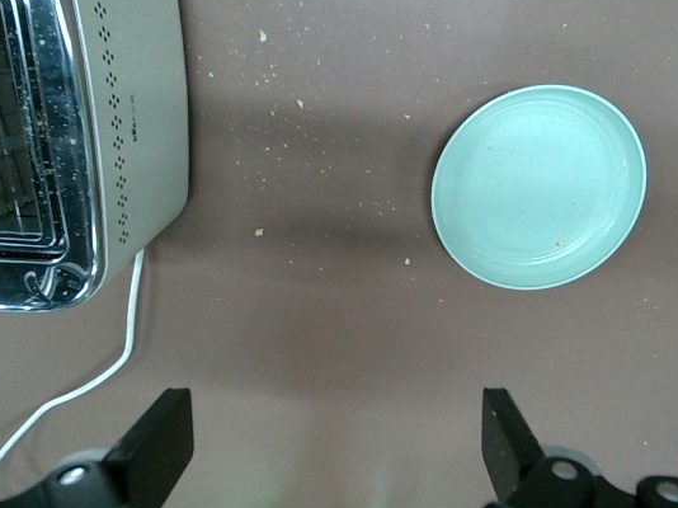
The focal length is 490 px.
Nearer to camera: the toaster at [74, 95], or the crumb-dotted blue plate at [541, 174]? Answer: The toaster
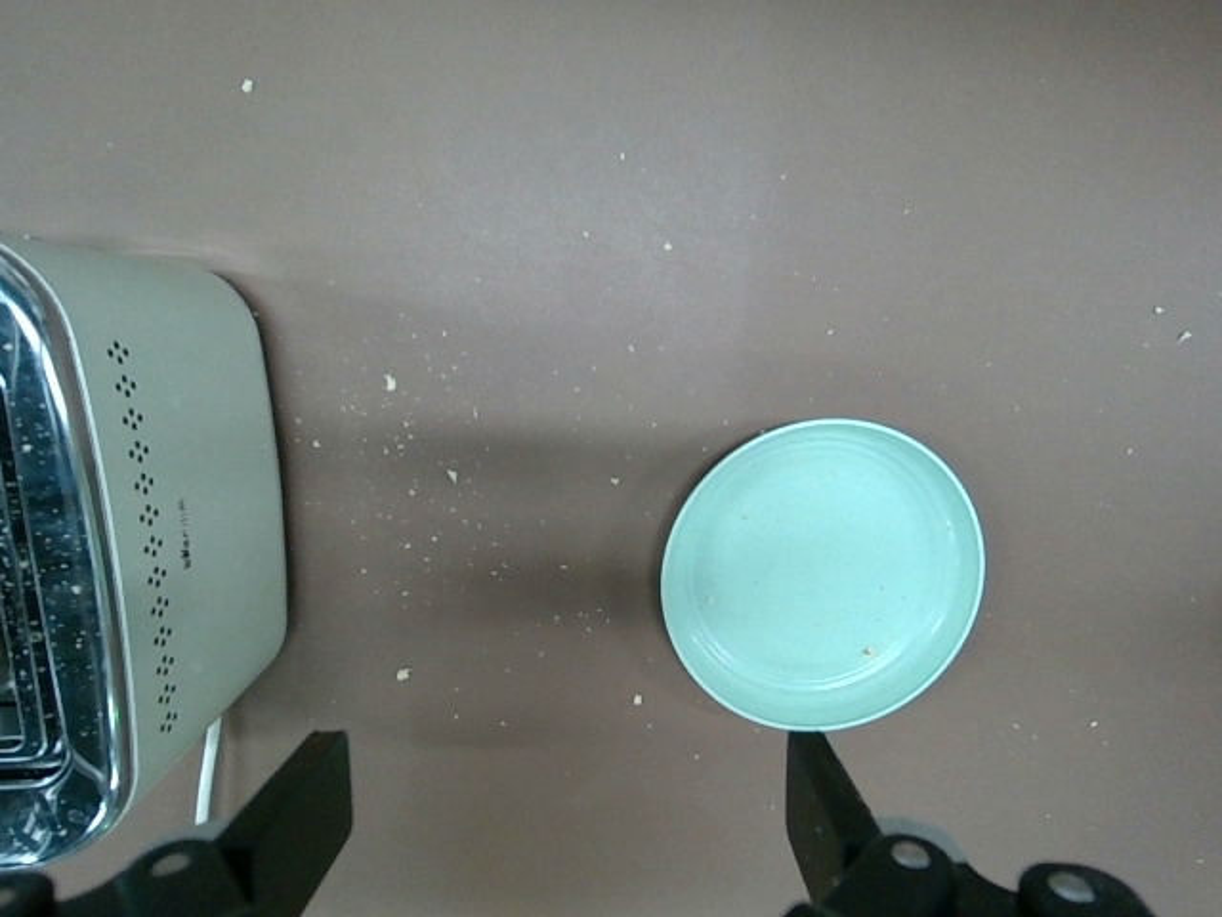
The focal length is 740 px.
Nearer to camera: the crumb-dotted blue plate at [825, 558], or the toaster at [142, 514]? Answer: The toaster
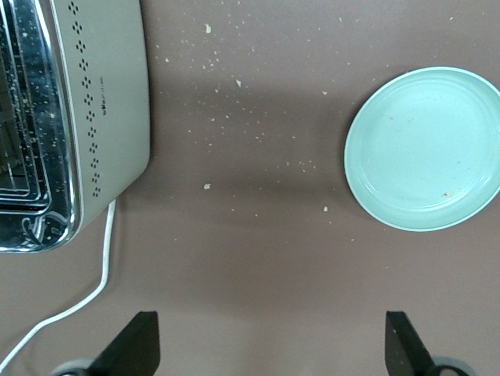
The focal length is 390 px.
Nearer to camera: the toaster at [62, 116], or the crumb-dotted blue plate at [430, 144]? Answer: The toaster
